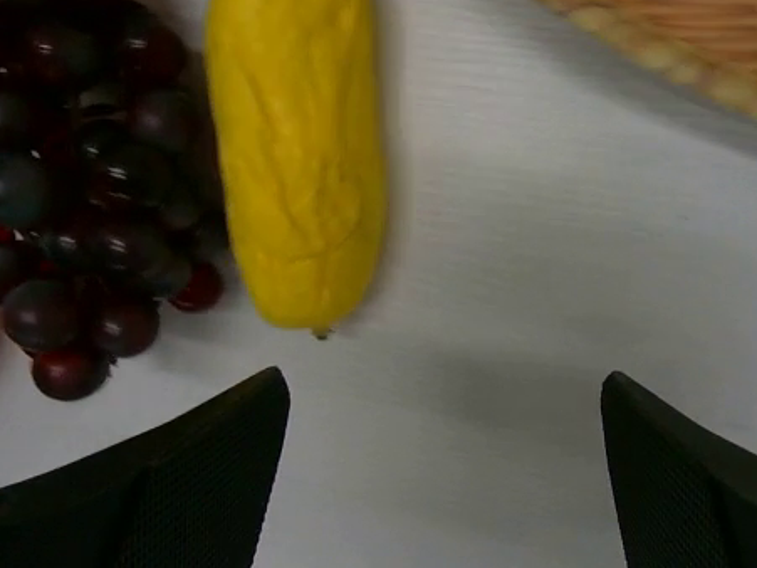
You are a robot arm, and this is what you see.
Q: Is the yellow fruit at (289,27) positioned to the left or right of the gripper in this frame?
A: left
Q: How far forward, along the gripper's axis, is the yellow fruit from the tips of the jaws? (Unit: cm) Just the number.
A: 8.7
